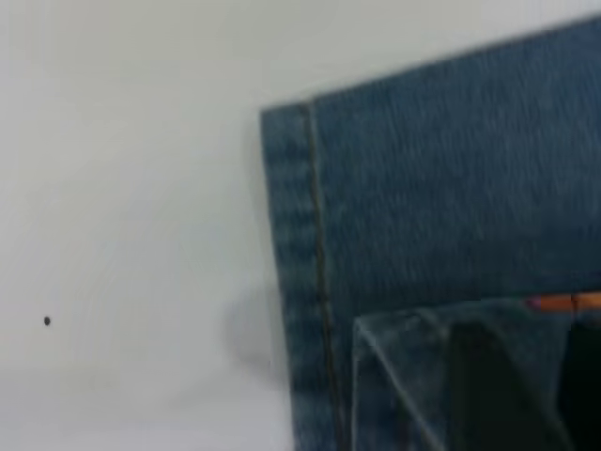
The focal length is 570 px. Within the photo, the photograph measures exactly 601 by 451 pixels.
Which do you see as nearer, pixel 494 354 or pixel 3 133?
pixel 494 354

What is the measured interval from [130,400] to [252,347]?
37 millimetres

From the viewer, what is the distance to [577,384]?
4.16 inches

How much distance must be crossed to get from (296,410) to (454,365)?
5.5 cm

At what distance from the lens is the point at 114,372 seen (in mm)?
167

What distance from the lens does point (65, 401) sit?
16.7cm

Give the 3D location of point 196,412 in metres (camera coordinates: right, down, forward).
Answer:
(-0.030, 0.050, 0.160)

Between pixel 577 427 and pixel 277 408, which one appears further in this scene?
pixel 277 408

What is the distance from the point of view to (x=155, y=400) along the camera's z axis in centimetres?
16.3

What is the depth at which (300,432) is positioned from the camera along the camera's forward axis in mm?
154

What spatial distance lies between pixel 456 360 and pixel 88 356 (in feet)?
0.356

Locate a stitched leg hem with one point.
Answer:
(301, 263)

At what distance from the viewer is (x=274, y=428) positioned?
0.510 feet

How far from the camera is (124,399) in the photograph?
0.164 m

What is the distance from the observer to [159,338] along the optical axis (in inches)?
6.61

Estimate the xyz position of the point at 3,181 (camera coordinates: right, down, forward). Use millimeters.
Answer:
(-98, -16, 188)

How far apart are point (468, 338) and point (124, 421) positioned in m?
0.101
